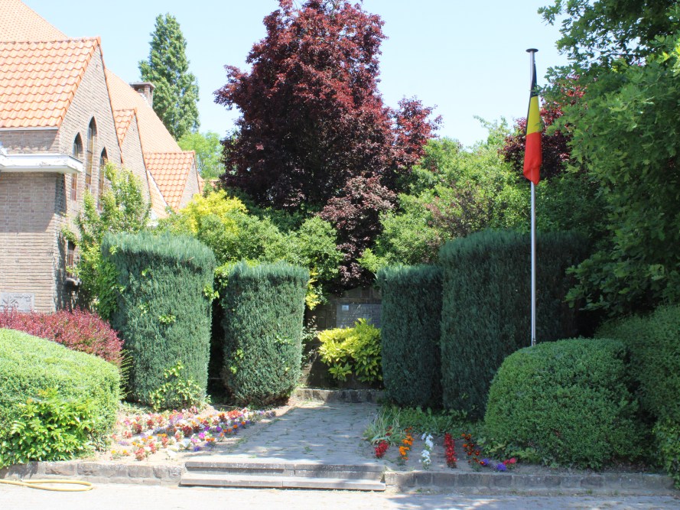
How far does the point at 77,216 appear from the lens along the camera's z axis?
14756 mm

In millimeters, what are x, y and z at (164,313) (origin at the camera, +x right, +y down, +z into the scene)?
(-3176, 1069, 11259)

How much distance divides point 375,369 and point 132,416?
5.34 m

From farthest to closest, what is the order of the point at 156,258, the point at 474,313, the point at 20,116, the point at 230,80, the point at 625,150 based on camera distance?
the point at 230,80 → the point at 20,116 → the point at 156,258 → the point at 474,313 → the point at 625,150

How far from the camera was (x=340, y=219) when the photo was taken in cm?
1577

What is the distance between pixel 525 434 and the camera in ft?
25.0

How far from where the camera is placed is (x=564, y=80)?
28.7ft

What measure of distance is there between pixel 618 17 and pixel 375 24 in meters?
10.3

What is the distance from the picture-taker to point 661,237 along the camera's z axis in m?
7.15

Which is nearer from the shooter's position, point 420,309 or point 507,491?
point 507,491

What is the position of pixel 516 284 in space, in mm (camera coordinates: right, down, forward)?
(2636, 434, 9154)

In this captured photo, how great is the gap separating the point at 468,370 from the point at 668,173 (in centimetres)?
409

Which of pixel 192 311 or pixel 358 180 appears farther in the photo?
pixel 358 180

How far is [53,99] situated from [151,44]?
37.9 meters

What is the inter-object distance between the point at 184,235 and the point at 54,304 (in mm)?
3630

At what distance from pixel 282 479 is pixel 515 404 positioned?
305cm

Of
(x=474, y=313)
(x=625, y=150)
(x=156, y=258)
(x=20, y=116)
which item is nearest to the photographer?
(x=625, y=150)

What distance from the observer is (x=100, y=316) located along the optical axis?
11.6 m

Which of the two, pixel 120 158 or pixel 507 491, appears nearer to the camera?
pixel 507 491

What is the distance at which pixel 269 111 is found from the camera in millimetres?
16821

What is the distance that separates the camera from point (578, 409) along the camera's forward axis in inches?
292

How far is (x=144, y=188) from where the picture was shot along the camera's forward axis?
21.0m

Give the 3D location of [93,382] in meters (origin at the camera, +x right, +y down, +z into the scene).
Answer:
(-3.29, 1.71, 8.31)
